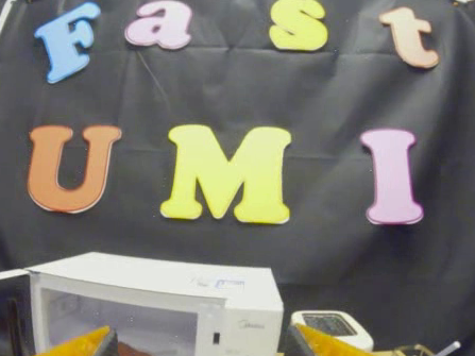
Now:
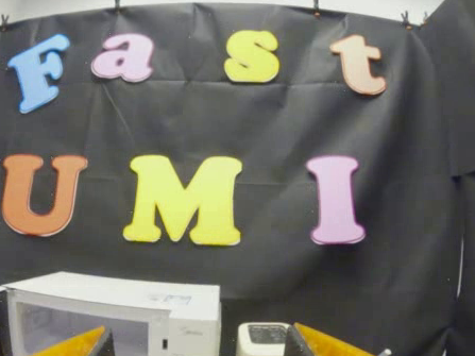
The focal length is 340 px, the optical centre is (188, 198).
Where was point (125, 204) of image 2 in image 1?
[163, 178]
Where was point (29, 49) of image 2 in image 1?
[57, 18]
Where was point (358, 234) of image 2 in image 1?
[416, 214]
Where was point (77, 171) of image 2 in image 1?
[110, 142]
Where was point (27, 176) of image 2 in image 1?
[55, 149]
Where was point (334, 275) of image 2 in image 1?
[388, 258]
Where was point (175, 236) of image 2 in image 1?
[218, 213]
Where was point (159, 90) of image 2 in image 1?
[200, 58]
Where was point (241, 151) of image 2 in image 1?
[290, 122]
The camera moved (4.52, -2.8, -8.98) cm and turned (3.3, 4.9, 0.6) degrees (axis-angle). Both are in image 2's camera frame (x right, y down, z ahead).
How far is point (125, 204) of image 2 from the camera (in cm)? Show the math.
In image 1: (163, 178)
Lens distortion: small
Without the rotation = (163, 178) rotated by (-3.3, -4.9, -0.6) degrees = (133, 198)
Shift in x = 133 − 125 = 8 px, too small to triangulate
Depth by eye ≈ 105.6 cm
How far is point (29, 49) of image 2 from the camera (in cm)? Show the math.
In image 1: (57, 18)
Lens distortion: too large to triangulate
Depth by eye ≈ 108.2 cm
